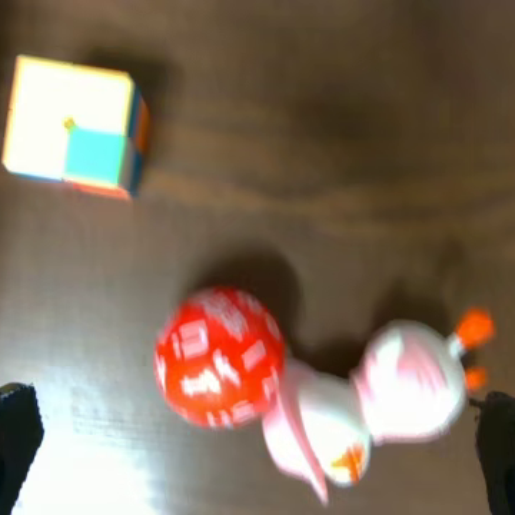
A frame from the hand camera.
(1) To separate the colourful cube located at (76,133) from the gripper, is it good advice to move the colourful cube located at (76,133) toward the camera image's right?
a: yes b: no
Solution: b
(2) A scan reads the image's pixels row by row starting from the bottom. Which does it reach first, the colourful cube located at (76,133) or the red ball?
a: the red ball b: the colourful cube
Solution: a
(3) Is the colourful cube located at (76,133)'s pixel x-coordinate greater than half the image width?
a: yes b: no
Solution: b
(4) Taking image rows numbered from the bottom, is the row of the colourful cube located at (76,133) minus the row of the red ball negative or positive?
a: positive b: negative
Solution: a
